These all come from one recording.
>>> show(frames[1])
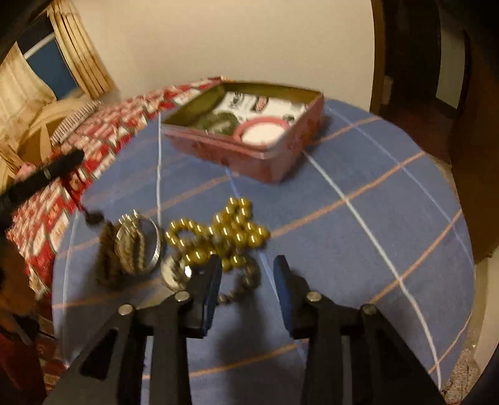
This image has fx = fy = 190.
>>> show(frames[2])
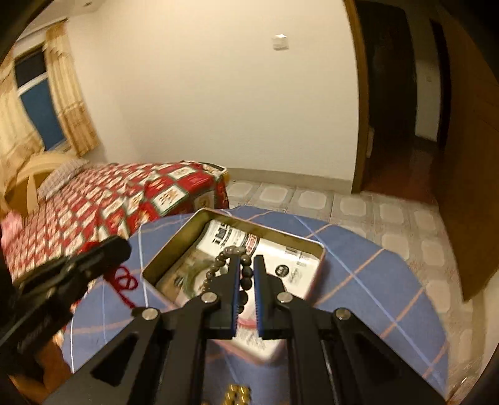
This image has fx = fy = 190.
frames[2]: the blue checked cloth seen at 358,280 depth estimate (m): 0.20
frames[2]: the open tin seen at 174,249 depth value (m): 0.28
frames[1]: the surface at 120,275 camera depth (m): 0.17
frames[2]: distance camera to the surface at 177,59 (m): 1.09
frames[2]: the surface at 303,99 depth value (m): 0.99
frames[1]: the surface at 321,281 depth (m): 0.13
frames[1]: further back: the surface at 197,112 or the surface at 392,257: surface at 197,112
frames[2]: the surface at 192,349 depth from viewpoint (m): 0.05
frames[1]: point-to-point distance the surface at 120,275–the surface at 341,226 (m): 0.23
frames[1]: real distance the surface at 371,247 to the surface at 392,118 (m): 1.79
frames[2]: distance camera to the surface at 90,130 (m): 1.46
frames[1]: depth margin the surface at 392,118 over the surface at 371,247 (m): 1.00
